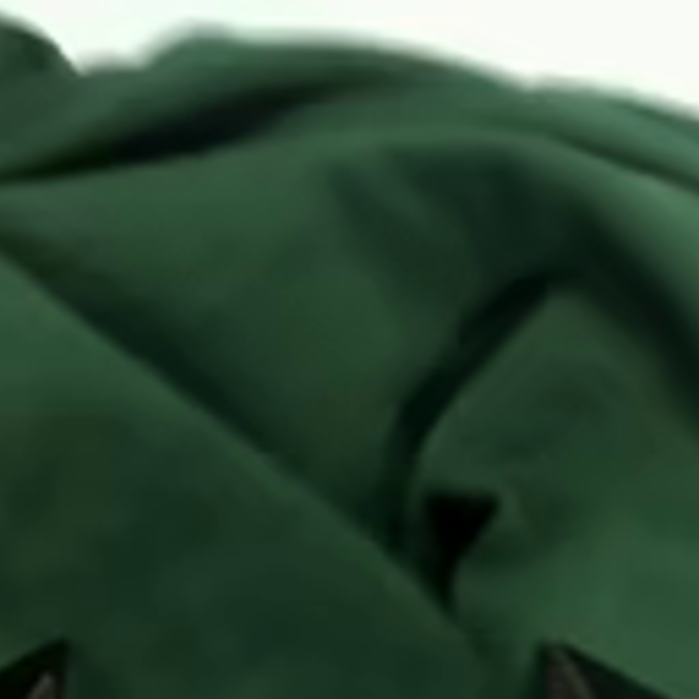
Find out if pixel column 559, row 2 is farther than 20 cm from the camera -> Yep.
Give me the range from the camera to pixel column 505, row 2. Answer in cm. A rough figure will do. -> 28 cm.
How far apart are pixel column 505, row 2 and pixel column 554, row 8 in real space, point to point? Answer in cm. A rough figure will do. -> 1 cm.
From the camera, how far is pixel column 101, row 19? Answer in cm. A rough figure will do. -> 27 cm.
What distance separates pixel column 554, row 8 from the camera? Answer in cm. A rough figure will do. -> 28 cm.
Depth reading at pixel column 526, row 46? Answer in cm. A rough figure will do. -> 28 cm.
